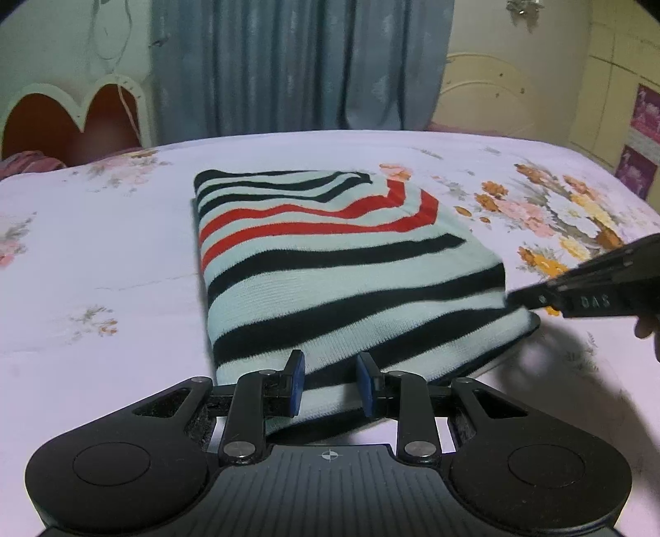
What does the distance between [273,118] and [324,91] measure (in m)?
0.30

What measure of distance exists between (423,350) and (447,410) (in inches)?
3.07

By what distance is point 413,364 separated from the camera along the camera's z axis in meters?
0.16

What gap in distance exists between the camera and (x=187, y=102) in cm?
119.9

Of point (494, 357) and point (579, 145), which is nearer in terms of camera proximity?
point (494, 357)

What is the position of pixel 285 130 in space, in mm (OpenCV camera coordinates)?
(-243, -809, 1477)

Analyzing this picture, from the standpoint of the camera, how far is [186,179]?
0.36 metres

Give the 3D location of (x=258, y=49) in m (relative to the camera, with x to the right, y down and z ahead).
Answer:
(-0.354, -1.134, 1.144)

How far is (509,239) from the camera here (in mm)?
341

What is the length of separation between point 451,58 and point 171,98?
1622 millimetres

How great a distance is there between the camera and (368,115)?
150.2 cm

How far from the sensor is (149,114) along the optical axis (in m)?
1.19

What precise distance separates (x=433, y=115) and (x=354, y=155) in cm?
159.3

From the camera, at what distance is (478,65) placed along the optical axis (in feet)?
4.93

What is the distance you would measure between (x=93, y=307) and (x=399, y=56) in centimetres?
178.7

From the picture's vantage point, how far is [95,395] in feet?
0.49

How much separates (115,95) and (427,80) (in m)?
1.69

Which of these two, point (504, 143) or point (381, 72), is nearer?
point (504, 143)

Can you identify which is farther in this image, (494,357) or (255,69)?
(255,69)

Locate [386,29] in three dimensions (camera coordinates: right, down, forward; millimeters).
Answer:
(289, -1343, 1197)

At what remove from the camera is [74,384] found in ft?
0.50

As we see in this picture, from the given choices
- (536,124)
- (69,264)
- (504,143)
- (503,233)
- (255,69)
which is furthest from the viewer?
(536,124)

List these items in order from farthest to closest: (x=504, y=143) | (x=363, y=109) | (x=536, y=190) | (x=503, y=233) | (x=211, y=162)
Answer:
(x=363, y=109) → (x=504, y=143) → (x=536, y=190) → (x=211, y=162) → (x=503, y=233)
